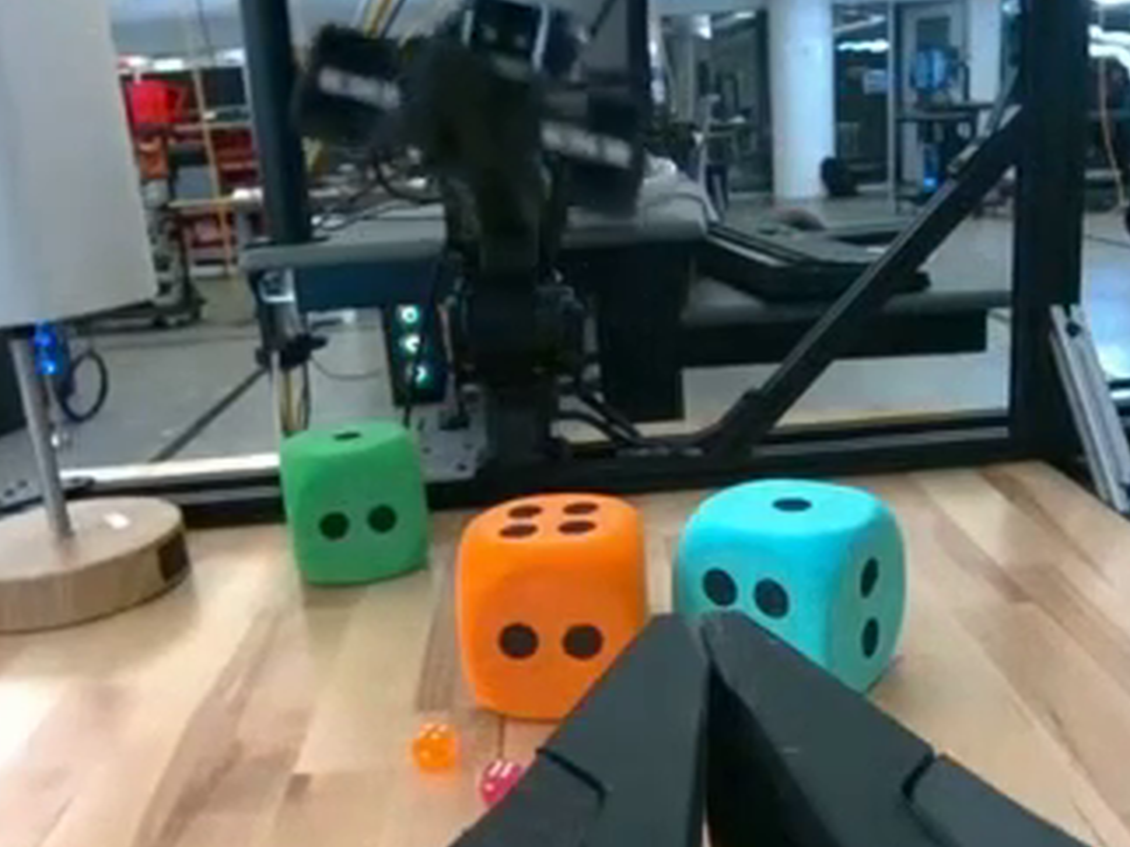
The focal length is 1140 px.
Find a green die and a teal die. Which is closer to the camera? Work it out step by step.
Green die: at (351, 474), depth ≈ 64.9 cm
Teal die: at (792, 554), depth ≈ 46.8 cm
Compare the depths: 46.8 < 64.9
Answer: teal die
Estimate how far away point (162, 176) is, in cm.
476.8
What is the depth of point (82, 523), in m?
0.70
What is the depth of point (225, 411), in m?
4.09
